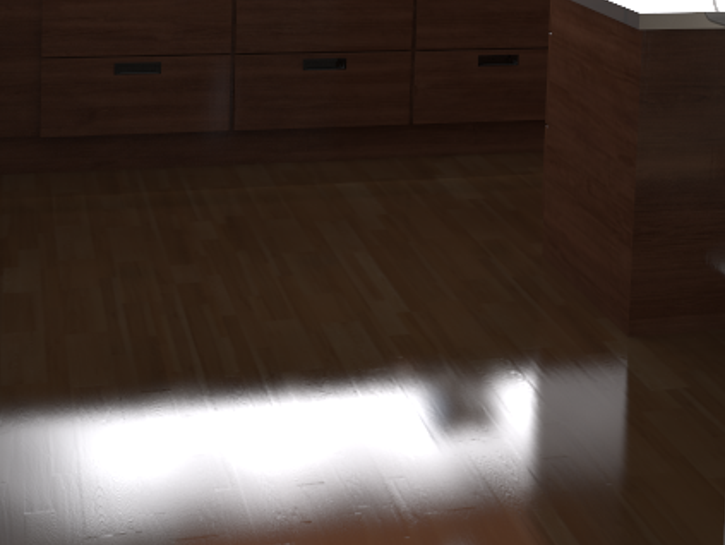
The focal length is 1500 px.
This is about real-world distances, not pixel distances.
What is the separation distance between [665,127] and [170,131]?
199 cm

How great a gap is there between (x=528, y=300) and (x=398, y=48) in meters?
1.45

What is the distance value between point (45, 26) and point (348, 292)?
5.00 feet

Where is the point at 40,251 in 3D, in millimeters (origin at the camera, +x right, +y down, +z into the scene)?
(-870, -68, 4267)

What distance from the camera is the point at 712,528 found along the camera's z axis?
112 inches

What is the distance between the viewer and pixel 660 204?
3631mm

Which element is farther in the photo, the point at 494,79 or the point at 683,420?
the point at 494,79

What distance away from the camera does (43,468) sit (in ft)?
10.0

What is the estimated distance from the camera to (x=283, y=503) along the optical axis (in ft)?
9.64

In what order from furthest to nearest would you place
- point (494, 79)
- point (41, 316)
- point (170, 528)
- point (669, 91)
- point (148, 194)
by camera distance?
point (494, 79), point (148, 194), point (41, 316), point (669, 91), point (170, 528)

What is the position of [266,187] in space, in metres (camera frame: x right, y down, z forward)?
(-0.31, -0.27, 4.89)

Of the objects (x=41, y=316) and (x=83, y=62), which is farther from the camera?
(x=83, y=62)

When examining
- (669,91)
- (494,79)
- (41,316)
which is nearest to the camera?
(669,91)

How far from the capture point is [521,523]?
9.41ft

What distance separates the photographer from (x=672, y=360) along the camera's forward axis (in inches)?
141

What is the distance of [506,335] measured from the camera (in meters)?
3.72

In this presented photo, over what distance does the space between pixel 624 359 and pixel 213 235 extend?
136 centimetres

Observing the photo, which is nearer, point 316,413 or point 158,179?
point 316,413

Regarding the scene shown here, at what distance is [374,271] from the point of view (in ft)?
13.6

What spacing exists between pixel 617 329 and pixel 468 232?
2.71 ft

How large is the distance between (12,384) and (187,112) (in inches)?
69.5

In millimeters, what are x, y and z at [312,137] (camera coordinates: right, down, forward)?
(-172, -448, 5177)

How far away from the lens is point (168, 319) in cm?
380
